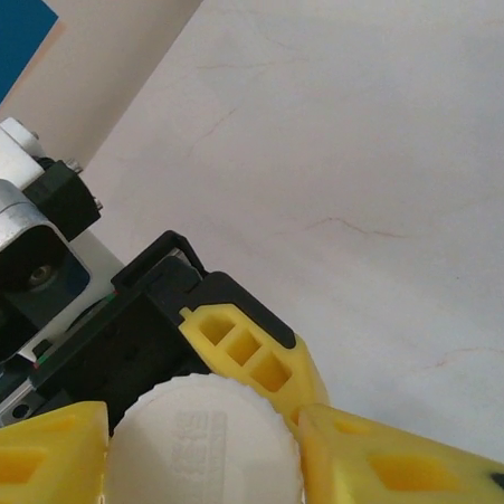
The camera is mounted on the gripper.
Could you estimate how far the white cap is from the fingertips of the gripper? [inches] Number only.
0.4
